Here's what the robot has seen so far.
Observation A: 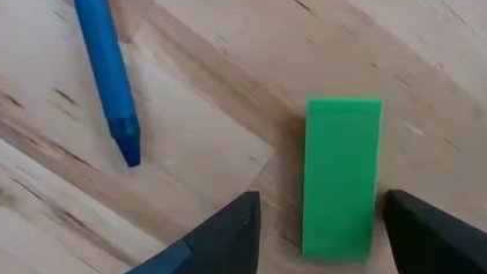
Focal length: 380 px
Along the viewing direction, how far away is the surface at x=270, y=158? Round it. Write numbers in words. ten centimetres
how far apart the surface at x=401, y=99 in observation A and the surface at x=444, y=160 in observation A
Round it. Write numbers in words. two centimetres
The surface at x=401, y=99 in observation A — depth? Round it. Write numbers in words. nine centimetres
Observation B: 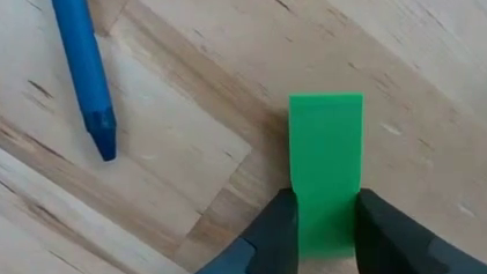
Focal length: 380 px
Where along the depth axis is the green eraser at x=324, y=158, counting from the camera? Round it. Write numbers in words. nine centimetres
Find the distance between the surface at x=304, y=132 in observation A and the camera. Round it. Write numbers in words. ten centimetres
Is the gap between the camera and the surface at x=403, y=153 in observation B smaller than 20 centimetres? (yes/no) yes
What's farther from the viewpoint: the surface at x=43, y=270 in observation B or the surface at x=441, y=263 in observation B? the surface at x=43, y=270 in observation B
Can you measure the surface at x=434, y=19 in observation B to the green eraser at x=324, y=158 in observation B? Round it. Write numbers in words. four centimetres
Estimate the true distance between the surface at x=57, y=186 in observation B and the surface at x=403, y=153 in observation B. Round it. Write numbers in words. nine centimetres
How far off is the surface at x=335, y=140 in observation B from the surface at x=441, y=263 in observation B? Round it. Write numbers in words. four centimetres
